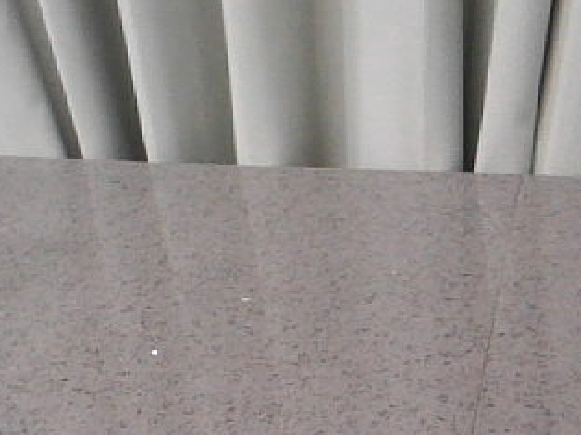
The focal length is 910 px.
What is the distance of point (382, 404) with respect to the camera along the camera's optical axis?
481 mm

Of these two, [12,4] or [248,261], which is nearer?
[248,261]

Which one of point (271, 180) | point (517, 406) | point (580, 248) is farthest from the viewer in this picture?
point (271, 180)

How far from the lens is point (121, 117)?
81.8cm

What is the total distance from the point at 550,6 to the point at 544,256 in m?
0.179

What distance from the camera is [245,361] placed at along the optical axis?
0.525 metres

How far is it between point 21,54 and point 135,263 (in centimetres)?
26.3

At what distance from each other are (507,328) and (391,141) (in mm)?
239

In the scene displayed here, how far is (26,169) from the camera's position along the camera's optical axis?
804 millimetres

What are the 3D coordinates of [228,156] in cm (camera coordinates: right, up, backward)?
(-5.6, 5.4, -81.7)

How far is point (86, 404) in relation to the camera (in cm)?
50.2

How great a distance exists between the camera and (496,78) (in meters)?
0.678

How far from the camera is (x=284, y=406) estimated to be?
0.486 meters

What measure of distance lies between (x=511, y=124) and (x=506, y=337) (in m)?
0.220

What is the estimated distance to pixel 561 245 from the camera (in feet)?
1.993

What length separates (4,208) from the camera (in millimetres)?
735

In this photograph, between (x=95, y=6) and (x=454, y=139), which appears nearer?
(x=454, y=139)

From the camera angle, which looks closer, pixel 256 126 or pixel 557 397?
pixel 557 397

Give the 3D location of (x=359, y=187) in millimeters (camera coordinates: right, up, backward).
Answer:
(53, 23, -710)

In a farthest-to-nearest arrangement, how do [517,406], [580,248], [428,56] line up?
[428,56] → [580,248] → [517,406]

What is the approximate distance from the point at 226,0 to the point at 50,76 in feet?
0.649

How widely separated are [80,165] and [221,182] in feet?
0.458

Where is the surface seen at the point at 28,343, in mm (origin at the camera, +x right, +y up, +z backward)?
(-164, -79, -560)
